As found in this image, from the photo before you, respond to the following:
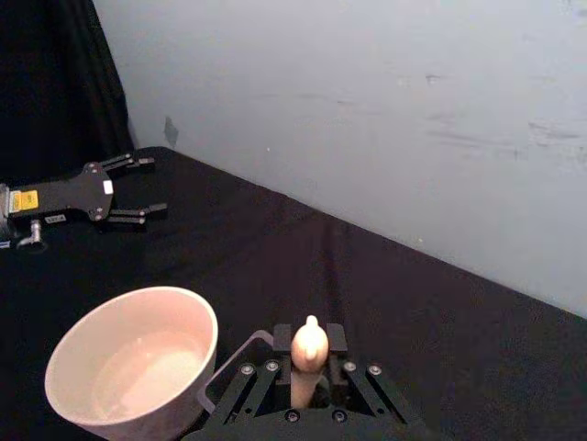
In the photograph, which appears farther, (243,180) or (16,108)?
(16,108)

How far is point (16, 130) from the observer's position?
844 millimetres

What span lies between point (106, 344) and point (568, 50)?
1.550 ft

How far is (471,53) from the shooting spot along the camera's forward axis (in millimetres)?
344

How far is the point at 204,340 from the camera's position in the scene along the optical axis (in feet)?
1.053

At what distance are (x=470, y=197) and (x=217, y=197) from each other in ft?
1.335

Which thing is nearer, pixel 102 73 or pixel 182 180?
pixel 182 180

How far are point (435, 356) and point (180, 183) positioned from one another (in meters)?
0.544

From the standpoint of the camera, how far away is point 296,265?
470mm

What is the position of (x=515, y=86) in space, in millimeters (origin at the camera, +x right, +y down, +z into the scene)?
(206, -124, 331)

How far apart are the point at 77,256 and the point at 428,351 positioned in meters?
0.470

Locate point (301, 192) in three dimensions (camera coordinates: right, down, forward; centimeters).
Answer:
(1.6, -4.7, 60.5)

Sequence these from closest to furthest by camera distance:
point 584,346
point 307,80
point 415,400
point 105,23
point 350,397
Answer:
point 350,397 < point 415,400 < point 584,346 < point 307,80 < point 105,23

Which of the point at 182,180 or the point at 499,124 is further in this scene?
the point at 182,180

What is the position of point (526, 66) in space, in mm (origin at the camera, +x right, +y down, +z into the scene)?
(209, -137, 318)

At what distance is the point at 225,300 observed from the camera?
0.421 metres

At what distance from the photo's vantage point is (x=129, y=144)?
995 millimetres

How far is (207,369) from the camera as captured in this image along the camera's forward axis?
27.3 cm

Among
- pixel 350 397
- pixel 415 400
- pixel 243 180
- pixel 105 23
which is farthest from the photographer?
pixel 105 23

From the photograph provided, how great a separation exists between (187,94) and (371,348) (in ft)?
1.964

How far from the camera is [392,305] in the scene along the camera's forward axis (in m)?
0.401

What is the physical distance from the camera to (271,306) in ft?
1.345

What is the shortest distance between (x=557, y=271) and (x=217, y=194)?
19.85 inches
